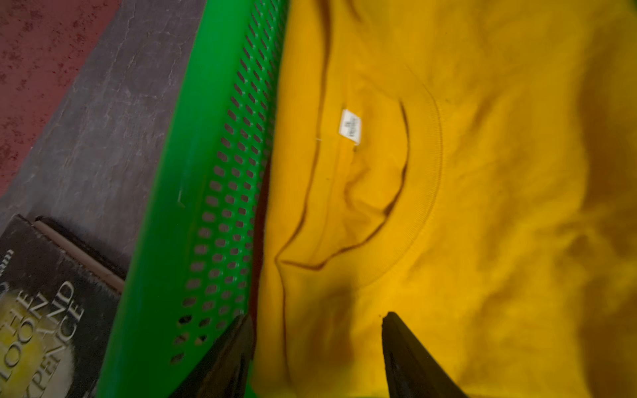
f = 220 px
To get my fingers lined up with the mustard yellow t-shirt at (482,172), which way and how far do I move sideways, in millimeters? 93 mm to the right
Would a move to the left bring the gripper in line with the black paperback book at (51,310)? Yes
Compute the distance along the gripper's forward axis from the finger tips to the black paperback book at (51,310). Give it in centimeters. 6.0 cm
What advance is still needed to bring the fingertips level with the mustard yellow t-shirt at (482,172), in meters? 0.054 m
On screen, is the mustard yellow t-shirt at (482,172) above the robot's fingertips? Yes
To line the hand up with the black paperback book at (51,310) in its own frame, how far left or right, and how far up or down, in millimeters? 214 mm to the left and 70 mm down
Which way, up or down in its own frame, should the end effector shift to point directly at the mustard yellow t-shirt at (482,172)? Up
